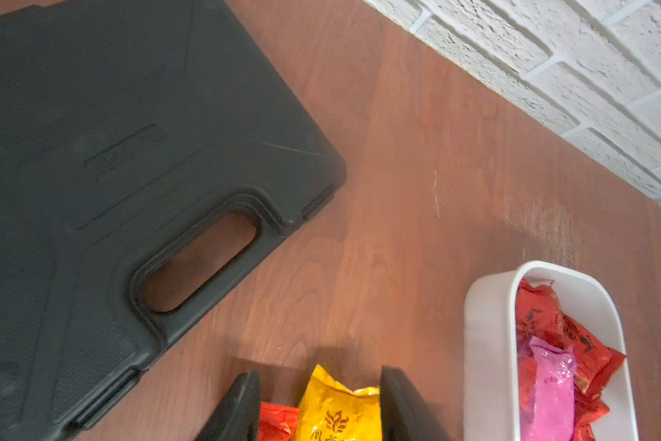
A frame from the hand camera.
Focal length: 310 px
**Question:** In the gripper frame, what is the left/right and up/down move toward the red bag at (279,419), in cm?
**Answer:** You'd move 3.0 centimetres left and 12.7 centimetres down.

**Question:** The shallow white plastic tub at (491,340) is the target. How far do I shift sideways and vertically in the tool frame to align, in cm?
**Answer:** It's 15.0 centimetres right and 13.7 centimetres down.

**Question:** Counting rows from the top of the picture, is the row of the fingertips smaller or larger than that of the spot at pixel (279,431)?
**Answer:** The row number is smaller for the fingertips.

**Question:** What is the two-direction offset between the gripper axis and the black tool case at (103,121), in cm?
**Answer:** You'd move 12.5 centimetres left and 4.8 centimetres up.

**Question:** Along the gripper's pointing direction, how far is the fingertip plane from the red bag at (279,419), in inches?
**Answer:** 2.5 inches along the approach axis.

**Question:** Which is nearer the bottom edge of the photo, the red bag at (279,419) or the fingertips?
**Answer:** The red bag at (279,419) is closer to the bottom edge than the fingertips.

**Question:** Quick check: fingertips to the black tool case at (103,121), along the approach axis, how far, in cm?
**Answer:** Estimated 11.6 centimetres.

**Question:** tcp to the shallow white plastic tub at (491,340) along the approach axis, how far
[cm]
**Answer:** About 13.3 centimetres.

